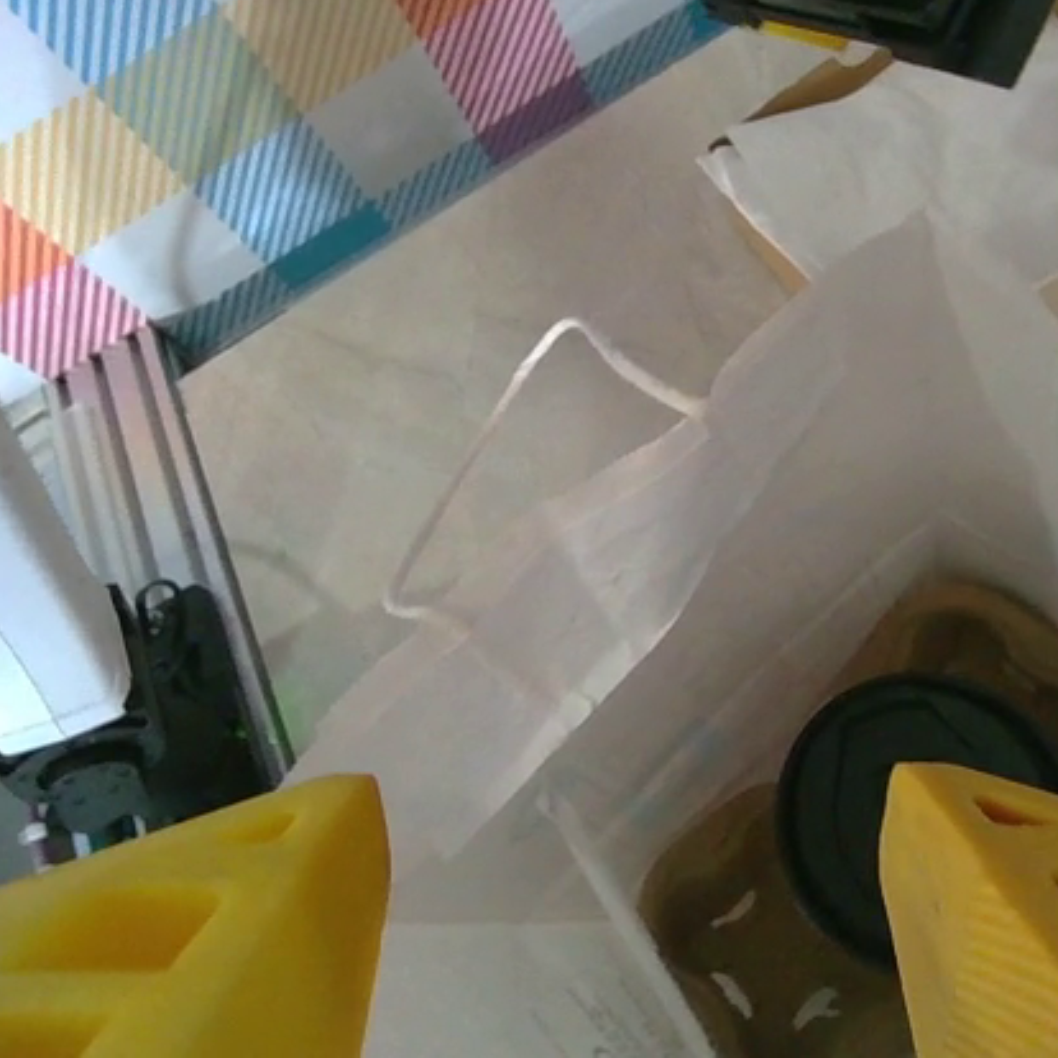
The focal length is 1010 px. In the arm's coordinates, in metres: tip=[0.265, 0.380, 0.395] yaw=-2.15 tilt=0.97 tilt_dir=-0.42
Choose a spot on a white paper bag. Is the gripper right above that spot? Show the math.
White paper bag: at (629, 663)
Going straight down, the gripper lands at: (814, 929)
Gap right in the image ~ -0.030 m
Gap up in the image ~ 0.053 m
Image right, in the arm's axes = (cos(yaw), sin(yaw)) = (cos(-2.15), sin(-2.15)) = (-0.547, -0.837)
Image up, in the arm's axes = (-sin(yaw), cos(yaw)) = (0.837, -0.547)
Move = gap right * image right + gap up * image up = -0.030 * (-0.547, -0.837) + 0.053 * (0.837, -0.547) = (0.061, -0.004) m
Goal = tip + move = (0.265, 0.380) + (0.061, -0.004) = (0.326, 0.376) m
Distance to move = sqrt(0.061**2 + (-0.004)**2) = 0.061 m
Lined up (within 0.02 m)? 0.061 >= 0.02, so no
